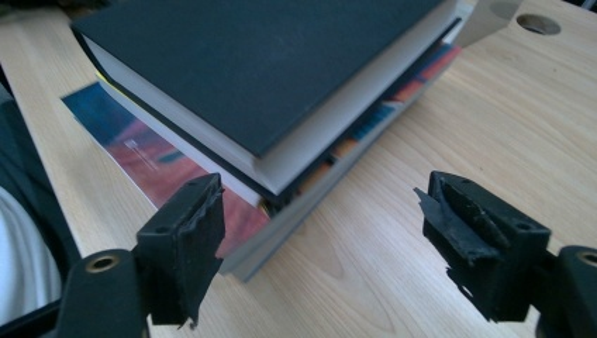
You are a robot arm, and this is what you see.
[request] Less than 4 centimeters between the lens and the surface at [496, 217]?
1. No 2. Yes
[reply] 1
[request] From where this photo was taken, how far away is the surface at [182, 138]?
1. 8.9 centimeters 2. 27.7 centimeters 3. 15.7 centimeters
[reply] 3
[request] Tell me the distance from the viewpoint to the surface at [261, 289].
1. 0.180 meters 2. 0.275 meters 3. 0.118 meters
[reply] 1
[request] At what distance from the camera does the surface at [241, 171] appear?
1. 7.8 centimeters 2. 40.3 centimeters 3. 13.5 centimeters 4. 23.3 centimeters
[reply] 3
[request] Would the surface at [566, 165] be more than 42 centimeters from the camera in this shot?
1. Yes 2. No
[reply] 2
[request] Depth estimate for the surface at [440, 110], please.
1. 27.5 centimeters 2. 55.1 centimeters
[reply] 1
